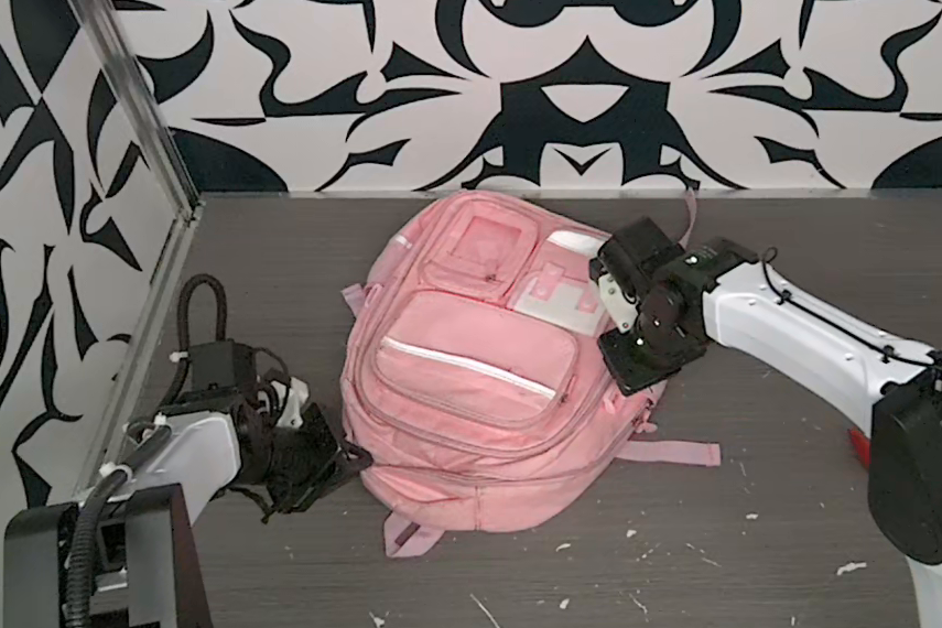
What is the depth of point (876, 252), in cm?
121.5
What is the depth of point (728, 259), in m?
0.70
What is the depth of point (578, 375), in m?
0.94
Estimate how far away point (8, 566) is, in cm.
45.8
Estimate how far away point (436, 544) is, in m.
0.90
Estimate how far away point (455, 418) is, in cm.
88.7
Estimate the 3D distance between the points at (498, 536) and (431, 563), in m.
0.08
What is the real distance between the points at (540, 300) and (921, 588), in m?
0.53
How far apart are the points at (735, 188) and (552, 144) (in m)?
0.29
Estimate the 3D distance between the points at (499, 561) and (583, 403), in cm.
19.0
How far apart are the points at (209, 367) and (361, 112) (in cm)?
52.5
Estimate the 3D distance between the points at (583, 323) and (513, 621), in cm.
33.2
